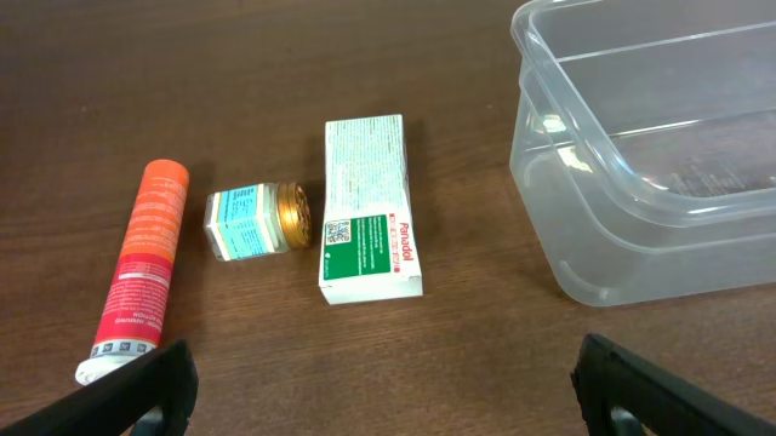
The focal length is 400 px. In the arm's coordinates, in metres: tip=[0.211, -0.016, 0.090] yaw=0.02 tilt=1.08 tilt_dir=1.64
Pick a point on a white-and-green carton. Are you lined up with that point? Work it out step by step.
White-and-green carton: at (370, 265)
Spot straight below the gripper: (408, 424)
Offset right in the picture ≈ -0.017 m
Offset up in the picture ≈ 0.068 m
Picture right, in the arm's axes = (cos(yaw), sin(yaw)) = (cos(0.02), sin(0.02)) = (1.000, 0.020)
Picture up, in the arm's axes = (-sin(yaw), cos(yaw)) = (-0.020, 1.000)
Move = offset right · picture right + offset up · picture up = -0.017 · (1.000, 0.020) + 0.068 · (-0.020, 1.000) = (-0.018, 0.068) m
New position = tip + move = (0.211, -0.016) + (-0.018, 0.068) = (0.193, 0.052) m
Length of the move = √((-0.018)² + 0.068²) = 0.070 m
Lined up (within 0.02 m)? 0.070 ≥ 0.02, so no
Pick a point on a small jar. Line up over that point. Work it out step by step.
Small jar: at (257, 213)
Spot straight below the gripper: (408, 424)
Offset right in the picture ≈ -0.078 m
Offset up in the picture ≈ 0.098 m
Picture right, in the arm's axes = (cos(yaw), sin(yaw)) = (cos(0.02), sin(0.02)) = (1.000, 0.020)
Picture up, in the arm's axes = (-sin(yaw), cos(yaw)) = (-0.020, 1.000)
Move = offset right · picture right + offset up · picture up = -0.078 · (1.000, 0.020) + 0.098 · (-0.020, 1.000) = (-0.080, 0.096) m
New position = tip + move = (0.211, -0.016) + (-0.080, 0.096) = (0.131, 0.080) m
Length of the move = √((-0.080)² + 0.096²) = 0.125 m
Lined up to begin with (within 0.02 m)? 0.125 ≥ 0.02, so no
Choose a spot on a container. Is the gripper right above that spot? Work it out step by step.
Container: at (643, 162)
Spot straight below the gripper: (408, 424)
Offset right in the picture ≈ 0.154 m
Offset up in the picture ≈ 0.149 m
Picture right, in the arm's axes = (cos(yaw), sin(yaw)) = (cos(0.02), sin(0.02)) = (1.000, 0.020)
Picture up, in the arm's axes = (-sin(yaw), cos(yaw)) = (-0.020, 1.000)
Move = offset right · picture right + offset up · picture up = 0.154 · (1.000, 0.020) + 0.149 · (-0.020, 1.000) = (0.151, 0.152) m
New position = tip + move = (0.211, -0.016) + (0.151, 0.152) = (0.362, 0.136) m
Length of the move = √(0.151² + 0.152²) = 0.214 m
Lined up (within 0.02 m)? 0.214 ≥ 0.02, so no
